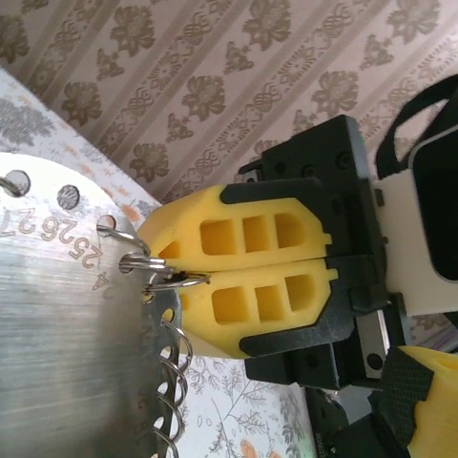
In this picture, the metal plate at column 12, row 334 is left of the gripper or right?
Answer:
left
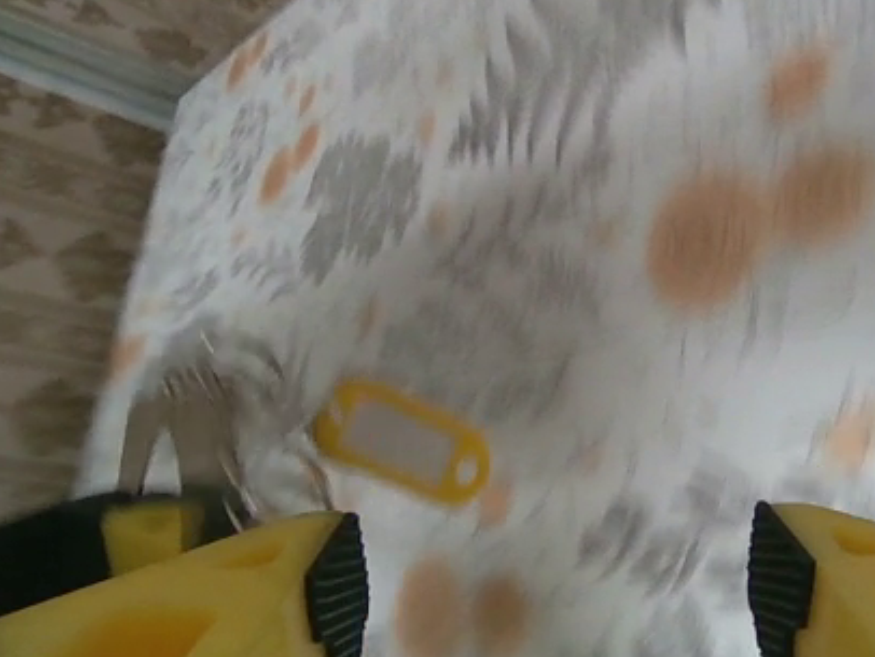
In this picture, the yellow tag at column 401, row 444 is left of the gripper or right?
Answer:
left
